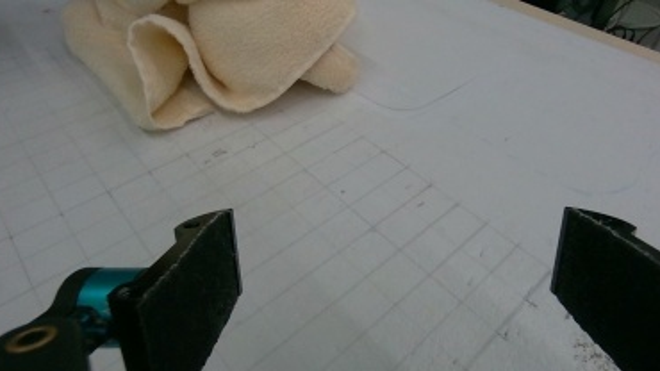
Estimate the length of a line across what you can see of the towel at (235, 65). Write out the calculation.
True size ≈ 20.5 cm
Edge pixels: (86, 65), (357, 65)
Size in pixels = 357 - 86 = 271 px
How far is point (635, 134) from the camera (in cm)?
26.7
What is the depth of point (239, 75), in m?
0.258
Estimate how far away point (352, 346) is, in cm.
16.3
